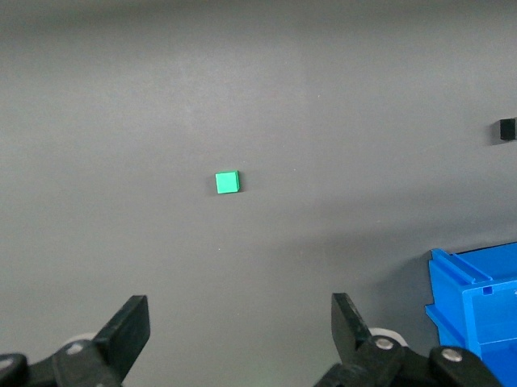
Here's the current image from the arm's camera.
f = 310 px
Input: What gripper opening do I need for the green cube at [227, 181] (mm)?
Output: 40 millimeters
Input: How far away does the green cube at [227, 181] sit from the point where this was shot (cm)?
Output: 57 centimeters
